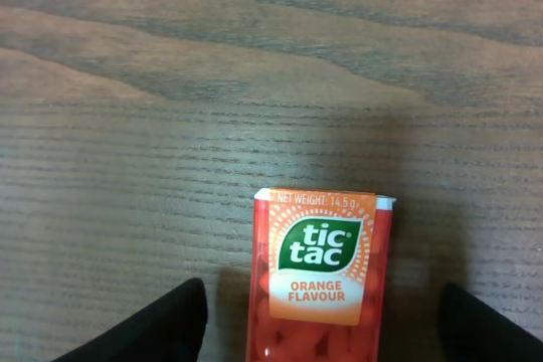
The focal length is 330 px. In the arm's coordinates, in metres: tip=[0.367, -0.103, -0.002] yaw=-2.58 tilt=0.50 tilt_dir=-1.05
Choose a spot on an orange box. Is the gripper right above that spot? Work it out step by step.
Orange box: at (320, 242)
Where the gripper would land: (315, 302)
Error right in the picture ~ 0.001 m
Error up in the picture ~ 0.020 m
Picture right, in the arm's axes = (cos(yaw), sin(yaw)) = (cos(-2.58), sin(-2.58)) = (-0.846, -0.533)
Picture up, in the arm's axes = (-sin(yaw), cos(yaw)) = (0.533, -0.846)
Move = error right * picture right + error up * picture up = 0.001 * (-0.846, -0.533) + 0.020 * (0.533, -0.846) = (0.010, -0.017) m
Goal = tip + move = (0.367, -0.103) + (0.010, -0.017) = (0.377, -0.120) m
Length of the move = sqrt(0.010**2 + (-0.017)**2) = 0.01972 m
Lined up (within 0.02 m)? 0.01972 < 0.02, so yes
